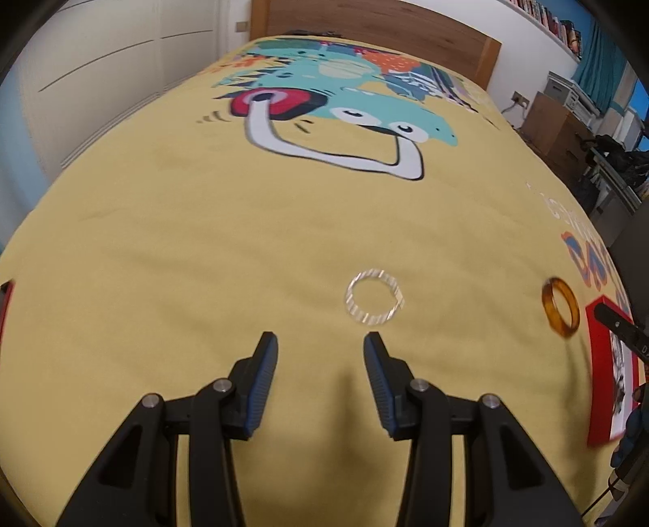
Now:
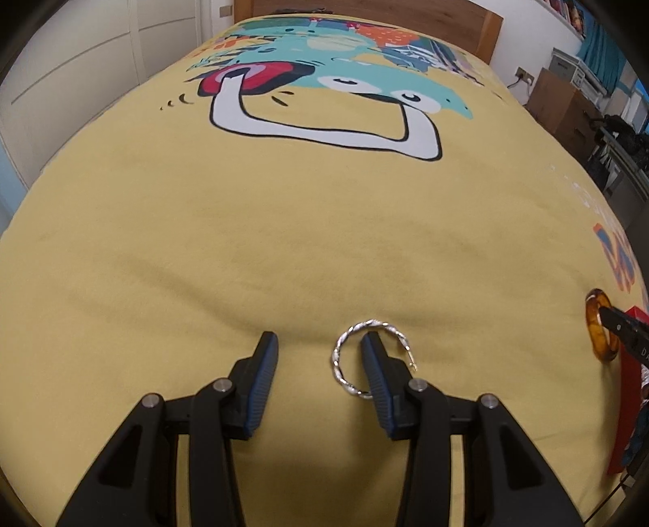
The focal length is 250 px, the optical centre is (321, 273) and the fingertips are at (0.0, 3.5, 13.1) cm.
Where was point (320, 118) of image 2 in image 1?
[334, 146]
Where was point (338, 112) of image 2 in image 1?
[347, 141]
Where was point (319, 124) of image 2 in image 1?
[333, 150]
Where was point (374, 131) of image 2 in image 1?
[373, 157]
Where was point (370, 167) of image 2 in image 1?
[369, 183]
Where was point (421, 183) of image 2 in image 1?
[405, 196]
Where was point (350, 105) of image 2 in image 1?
[356, 135]
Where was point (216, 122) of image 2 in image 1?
[254, 142]
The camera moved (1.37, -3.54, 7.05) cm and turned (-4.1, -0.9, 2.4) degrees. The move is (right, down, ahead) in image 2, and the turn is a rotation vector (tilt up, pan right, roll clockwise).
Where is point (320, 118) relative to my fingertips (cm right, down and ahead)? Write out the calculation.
In image 1: (334, 146)
Lens distortion: large, but it mostly cancels out here
Without the rotation = (334, 146) rotated by (4.1, 0.9, -2.4) degrees = (333, 122)
Disparity in x = 333 - 320 = 13 px
Pixels from centre = 333 - 321 = 12 px
Depth = (focal length * move right - pixels from centre * move ahead) / disparity = (250 * 1.37 - 12 * 7.05) / 13 = (342.5 - 84.6) / 13 = 257.9 / 13 = 19.8 cm
Right of the camera ~ -0.1 cm
Down from the camera ~ -14.2 cm
From the fingertips = (right, down, depth) - fingertips = (-0.1, -14.2, 19.8) - (0.0, 3.5, 13.1) = (-0.1, -17.7, 6.7) cm
Between the fingers? no
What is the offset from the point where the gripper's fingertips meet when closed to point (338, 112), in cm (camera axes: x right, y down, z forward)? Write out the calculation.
In image 1: (347, 141)
Lens distortion: too large to triangulate
Depth by eye ~ 21.0 cm
Right of the camera ~ 1.7 cm
Down from the camera ~ -15.9 cm
From the fingertips = (right, down, depth) - fingertips = (1.7, -15.9, 21.0) - (0.0, 3.5, 13.1) = (1.7, -19.4, 7.9) cm
Between the fingers? no
